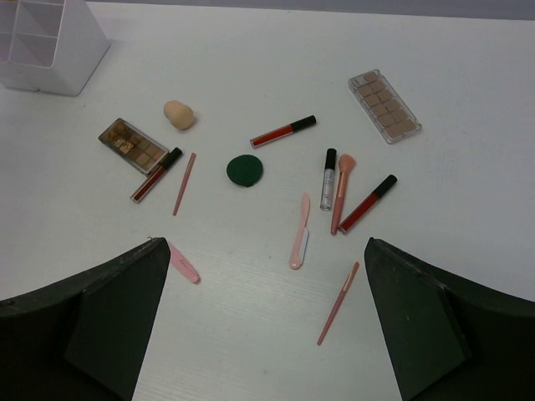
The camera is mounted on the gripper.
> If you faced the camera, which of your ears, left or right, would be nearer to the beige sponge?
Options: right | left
right
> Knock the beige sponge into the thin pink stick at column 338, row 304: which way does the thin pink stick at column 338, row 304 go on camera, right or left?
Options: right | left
right
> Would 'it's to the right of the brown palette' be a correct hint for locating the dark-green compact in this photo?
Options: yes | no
yes
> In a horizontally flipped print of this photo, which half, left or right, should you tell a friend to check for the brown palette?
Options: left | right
right
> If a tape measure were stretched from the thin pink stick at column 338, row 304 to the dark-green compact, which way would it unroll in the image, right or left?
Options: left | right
left
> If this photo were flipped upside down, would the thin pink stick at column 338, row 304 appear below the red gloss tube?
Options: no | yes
no
